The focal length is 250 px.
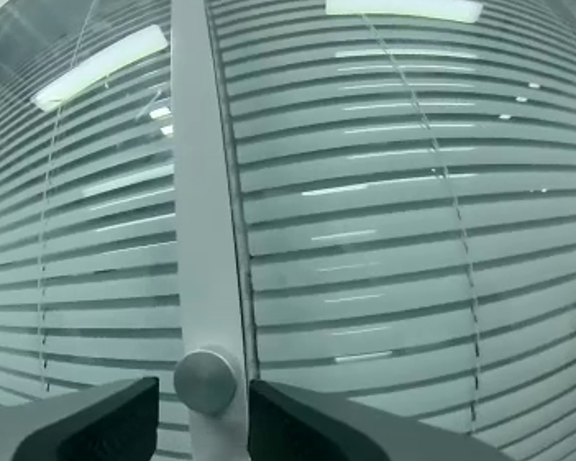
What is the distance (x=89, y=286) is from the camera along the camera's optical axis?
14.9cm

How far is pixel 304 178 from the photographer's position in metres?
0.166

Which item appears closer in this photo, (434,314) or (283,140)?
(434,314)

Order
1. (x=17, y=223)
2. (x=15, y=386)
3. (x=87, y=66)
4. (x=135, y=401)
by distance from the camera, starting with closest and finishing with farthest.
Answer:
1. (x=135, y=401)
2. (x=15, y=386)
3. (x=17, y=223)
4. (x=87, y=66)

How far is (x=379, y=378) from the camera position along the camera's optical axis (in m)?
0.136

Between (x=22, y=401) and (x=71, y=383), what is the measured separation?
0.088m

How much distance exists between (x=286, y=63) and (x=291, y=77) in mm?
18

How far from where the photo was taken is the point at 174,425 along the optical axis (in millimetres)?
124

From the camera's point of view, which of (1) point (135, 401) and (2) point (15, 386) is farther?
(2) point (15, 386)

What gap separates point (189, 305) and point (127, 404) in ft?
0.223

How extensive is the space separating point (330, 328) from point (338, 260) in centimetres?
4.1

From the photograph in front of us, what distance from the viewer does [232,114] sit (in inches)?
7.03

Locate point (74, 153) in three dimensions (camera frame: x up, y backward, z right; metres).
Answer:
(0.086, -0.181, -0.200)

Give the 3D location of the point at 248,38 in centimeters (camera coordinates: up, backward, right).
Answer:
(17.6, -20.2, -2.4)

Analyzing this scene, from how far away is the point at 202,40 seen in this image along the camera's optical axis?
0.172 m

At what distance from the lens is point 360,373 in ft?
0.447

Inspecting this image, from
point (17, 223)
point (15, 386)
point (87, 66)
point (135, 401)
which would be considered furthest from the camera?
point (87, 66)

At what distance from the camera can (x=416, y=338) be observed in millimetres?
142

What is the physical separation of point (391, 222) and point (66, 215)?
0.259 meters

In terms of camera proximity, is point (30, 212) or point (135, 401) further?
point (30, 212)

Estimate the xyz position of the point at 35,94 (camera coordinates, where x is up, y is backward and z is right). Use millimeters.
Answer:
(212, -210, -324)

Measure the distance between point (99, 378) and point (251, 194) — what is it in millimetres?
182

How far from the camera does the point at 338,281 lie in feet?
0.491
